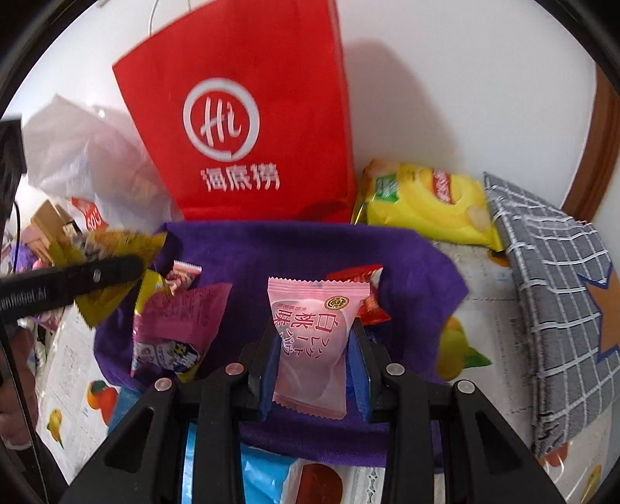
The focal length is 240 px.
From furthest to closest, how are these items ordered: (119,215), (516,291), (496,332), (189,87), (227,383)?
(119,215) > (516,291) > (496,332) > (189,87) > (227,383)

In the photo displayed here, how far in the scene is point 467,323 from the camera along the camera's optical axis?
188 mm

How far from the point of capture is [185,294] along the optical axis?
186mm

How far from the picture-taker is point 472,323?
187 mm

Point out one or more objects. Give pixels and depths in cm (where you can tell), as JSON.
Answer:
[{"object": "grey checked cloth", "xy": [558, 295]}, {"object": "red bag", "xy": [240, 116], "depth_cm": 16.9}, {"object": "yellow chip bag", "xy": [426, 202], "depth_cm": 24.0}, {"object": "magenta packet", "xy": [178, 326], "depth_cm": 16.5}, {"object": "pink packet", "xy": [314, 341], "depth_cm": 10.1}, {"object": "yellow snack packet", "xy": [116, 244], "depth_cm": 11.6}]

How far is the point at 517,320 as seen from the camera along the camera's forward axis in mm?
178

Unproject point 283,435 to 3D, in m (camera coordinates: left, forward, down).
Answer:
(0.023, 0.138, 0.124)

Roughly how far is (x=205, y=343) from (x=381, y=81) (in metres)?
0.347

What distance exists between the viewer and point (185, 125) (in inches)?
7.08

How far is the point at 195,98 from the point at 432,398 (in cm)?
25.9

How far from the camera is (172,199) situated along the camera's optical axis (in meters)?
0.300

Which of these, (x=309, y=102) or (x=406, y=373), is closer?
(x=406, y=373)

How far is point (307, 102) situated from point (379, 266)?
15.8 cm

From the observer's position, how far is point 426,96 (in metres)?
0.227

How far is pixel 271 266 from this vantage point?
258mm

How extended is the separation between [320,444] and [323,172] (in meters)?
0.215

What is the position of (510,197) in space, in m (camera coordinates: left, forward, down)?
(-0.279, 0.246, -0.094)

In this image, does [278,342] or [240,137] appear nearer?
[278,342]
